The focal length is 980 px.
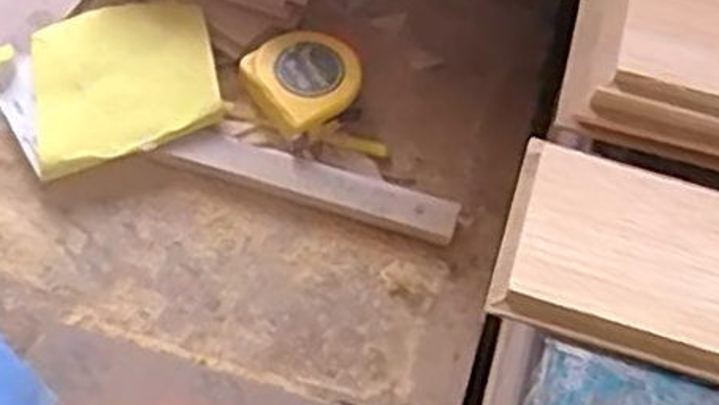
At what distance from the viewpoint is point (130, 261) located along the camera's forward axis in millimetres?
469

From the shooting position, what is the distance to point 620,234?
1.014 feet

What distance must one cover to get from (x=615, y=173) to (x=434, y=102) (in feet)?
0.698

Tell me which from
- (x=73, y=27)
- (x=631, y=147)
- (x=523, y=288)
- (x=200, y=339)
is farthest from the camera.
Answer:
(x=73, y=27)

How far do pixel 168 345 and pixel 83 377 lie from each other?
0.039m

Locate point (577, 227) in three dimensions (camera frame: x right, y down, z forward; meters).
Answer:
(0.069, 0.008, 0.309)

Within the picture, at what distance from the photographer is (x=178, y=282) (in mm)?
465

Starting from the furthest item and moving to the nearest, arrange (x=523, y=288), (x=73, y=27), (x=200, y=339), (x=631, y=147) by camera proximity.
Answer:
(x=73, y=27)
(x=200, y=339)
(x=631, y=147)
(x=523, y=288)

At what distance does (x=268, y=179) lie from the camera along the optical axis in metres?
0.477

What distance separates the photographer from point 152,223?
0.477 m

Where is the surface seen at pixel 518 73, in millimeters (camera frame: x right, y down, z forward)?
(90, -73, 546)

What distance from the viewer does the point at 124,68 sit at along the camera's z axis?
49.4cm

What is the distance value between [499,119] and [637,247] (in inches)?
9.01

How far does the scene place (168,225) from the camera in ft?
1.566

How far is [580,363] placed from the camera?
0.971 feet

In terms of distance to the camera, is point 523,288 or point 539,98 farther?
point 539,98

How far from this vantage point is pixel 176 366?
433mm

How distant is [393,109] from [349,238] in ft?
0.258

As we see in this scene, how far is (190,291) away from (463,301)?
0.128 meters

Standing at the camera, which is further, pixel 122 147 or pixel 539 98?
pixel 539 98

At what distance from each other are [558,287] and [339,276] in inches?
7.35

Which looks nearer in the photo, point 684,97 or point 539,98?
point 684,97

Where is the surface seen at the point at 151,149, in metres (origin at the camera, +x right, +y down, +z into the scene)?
(-0.101, -0.026, 0.478)
